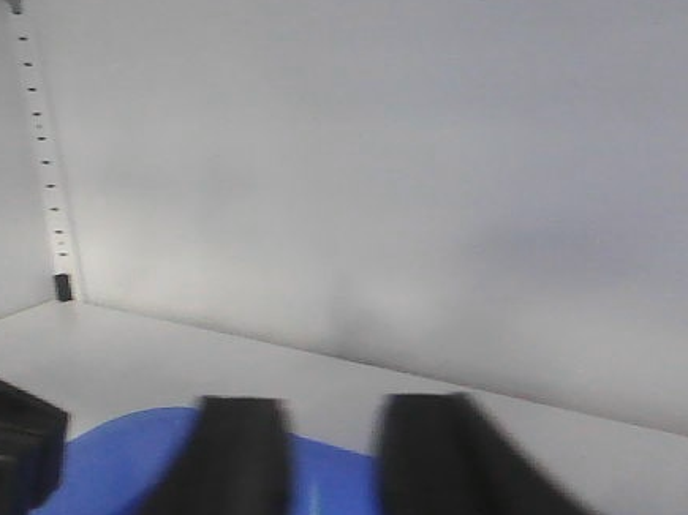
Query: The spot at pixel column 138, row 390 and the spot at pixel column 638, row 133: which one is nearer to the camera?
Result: the spot at pixel column 638, row 133
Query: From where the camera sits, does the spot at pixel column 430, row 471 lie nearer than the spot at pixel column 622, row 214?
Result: yes
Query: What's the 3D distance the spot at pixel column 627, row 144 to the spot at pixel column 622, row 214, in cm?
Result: approx. 3.5 cm
